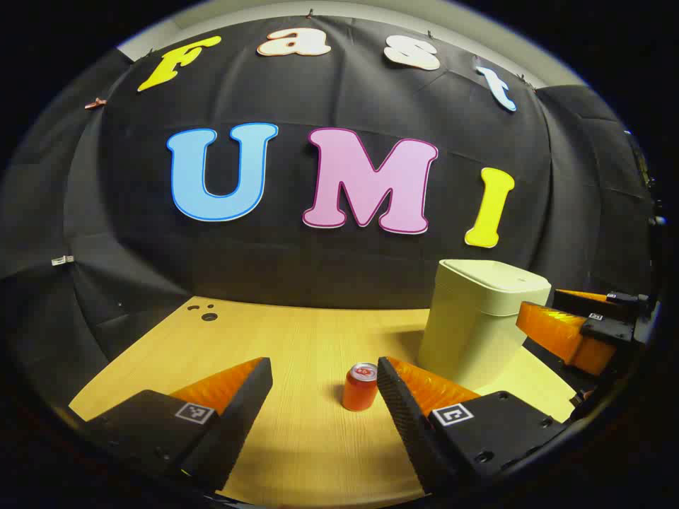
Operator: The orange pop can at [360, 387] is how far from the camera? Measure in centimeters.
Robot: 30.9
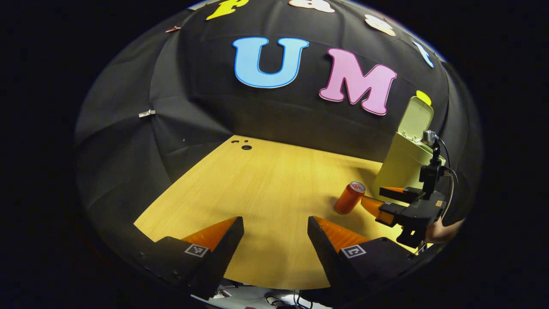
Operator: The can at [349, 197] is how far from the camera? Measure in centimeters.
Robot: 33.6
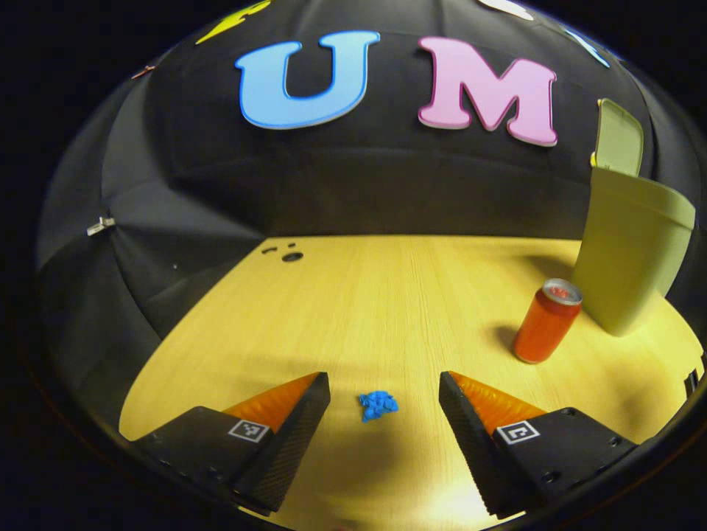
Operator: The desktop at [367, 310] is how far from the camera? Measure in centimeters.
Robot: 35.2
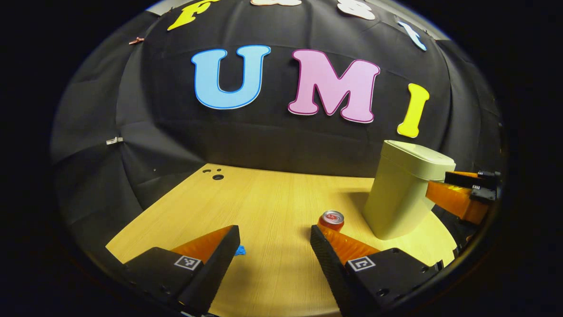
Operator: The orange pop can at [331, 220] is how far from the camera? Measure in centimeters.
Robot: 30.7
